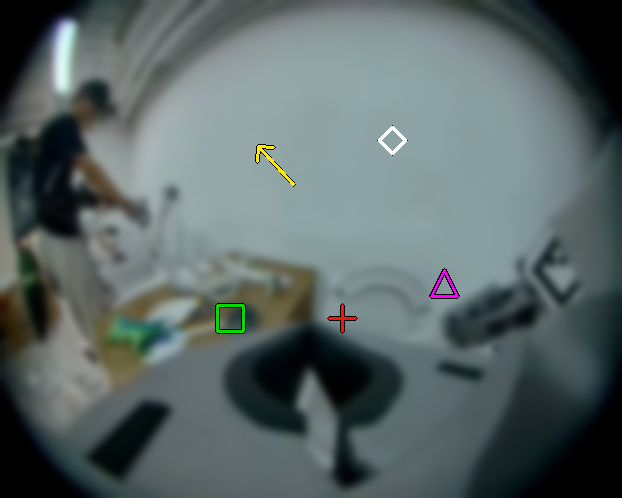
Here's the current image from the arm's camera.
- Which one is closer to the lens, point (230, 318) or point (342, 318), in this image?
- Point (230, 318)
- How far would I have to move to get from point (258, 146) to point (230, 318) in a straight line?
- 0.761m
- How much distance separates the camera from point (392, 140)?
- 0.453m
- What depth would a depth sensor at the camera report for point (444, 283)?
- 0.525m
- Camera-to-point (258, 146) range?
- 0.636m
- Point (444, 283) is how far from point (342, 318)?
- 0.513m
